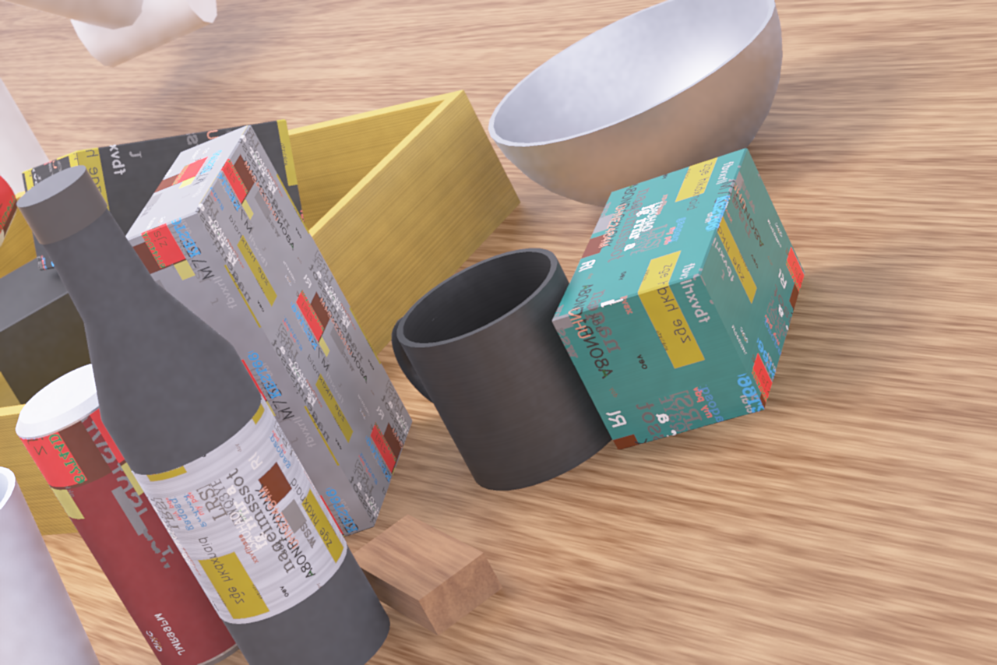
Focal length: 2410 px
Q1. What's the camera depth reading for the box at (x=681, y=301)? Reply in plain English.
A1. Roughly 39.5 inches.

Q2. Checking: how far is the bottle at (x=206, y=447) from my camera right now? Reply in plain English.
A2. Maybe 37.0 inches.

Q3. what depth is the mug at (x=502, y=370) at
Reply in plain English.
A3. It's roughly 40.7 inches from the lens.

Q4. Between the box at (x=681, y=301) and the bottle at (x=206, y=447), what's the distance? Reply in plain English.
A4. Somewhere around 8.2 inches.

Q5. Which is the more distant of pixel (x=572, y=265) and pixel (x=738, y=226)? Reply in plain English.
A5. Probably pixel (x=572, y=265).

Q6. depth of pixel (x=910, y=241)
Reply in plain English.
A6. Its depth is about 43.3 inches.

Q7. Give the depth of pixel (x=329, y=572) relative to the camera. Reply in plain English.
A7. The camera is 38.4 inches from pixel (x=329, y=572).

